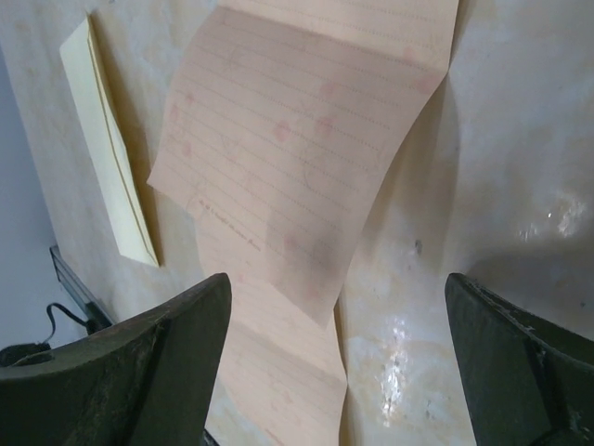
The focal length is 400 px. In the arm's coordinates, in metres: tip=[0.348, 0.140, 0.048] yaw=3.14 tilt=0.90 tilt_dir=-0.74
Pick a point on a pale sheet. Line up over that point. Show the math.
Pale sheet: at (79, 55)
Going straight down, the gripper lands at: (341, 279)
Error right in the image ≈ -0.356 m
Error up in the image ≈ 0.099 m
Image right, in the arm's axes = (cos(yaw), sin(yaw)) = (cos(3.14), sin(3.14)) = (-1.000, 0.002)
Image up, in the arm's axes = (-sin(yaw), cos(yaw)) = (-0.002, -1.000)
Move = error right × image right + error up × image up = -0.356 × (-1.000, 0.002) + 0.099 × (-0.002, -1.000) = (0.356, -0.100) m
Target = tip + move = (0.348, 0.140) + (0.356, -0.100) = (0.704, 0.040) m
Length of the move = √(0.356² + (-0.100)²) = 0.370 m
Lined up before the move (within 0.02 m)? 0.370 ≥ 0.02, so no
